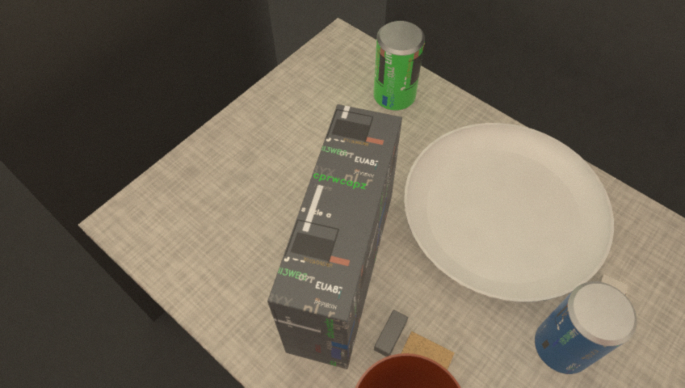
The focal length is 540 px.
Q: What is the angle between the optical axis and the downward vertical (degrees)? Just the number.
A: 32
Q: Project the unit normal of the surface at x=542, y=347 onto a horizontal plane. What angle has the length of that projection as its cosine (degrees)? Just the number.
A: 0
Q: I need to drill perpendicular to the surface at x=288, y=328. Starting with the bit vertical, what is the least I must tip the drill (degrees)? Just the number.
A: 90
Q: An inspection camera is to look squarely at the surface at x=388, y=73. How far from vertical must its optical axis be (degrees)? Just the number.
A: 90
